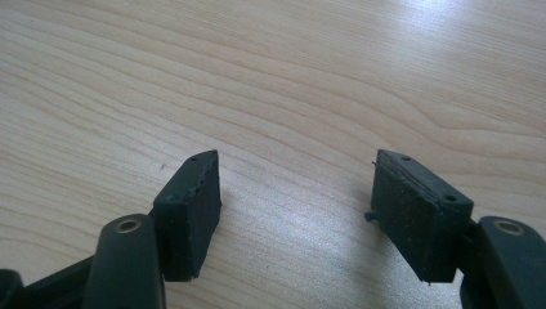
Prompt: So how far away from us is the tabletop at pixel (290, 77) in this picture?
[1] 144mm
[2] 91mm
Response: 1

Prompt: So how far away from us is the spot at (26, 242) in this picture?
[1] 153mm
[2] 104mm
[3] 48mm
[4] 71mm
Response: 2

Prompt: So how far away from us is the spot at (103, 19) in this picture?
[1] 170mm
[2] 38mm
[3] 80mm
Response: 1

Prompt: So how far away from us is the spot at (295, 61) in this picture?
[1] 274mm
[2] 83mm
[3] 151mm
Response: 3

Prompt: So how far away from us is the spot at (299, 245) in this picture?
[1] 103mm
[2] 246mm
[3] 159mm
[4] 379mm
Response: 1

